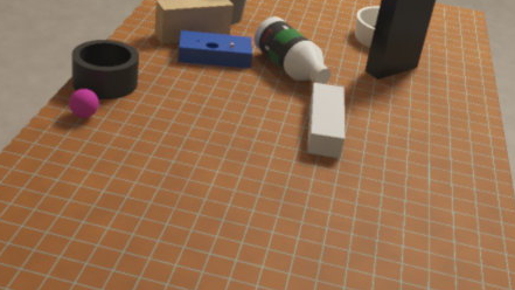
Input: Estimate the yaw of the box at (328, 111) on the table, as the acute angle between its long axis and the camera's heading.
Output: around 1 deg
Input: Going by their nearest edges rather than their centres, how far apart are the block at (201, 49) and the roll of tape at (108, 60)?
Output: around 8.7 centimetres
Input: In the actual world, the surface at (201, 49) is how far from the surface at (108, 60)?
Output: around 15.1 centimetres
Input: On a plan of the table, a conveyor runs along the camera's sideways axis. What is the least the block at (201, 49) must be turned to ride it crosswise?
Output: around 83 deg
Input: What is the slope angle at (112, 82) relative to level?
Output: around 90 deg
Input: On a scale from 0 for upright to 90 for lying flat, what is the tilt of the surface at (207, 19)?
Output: around 0 deg
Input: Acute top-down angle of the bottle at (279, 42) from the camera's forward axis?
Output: around 36 deg
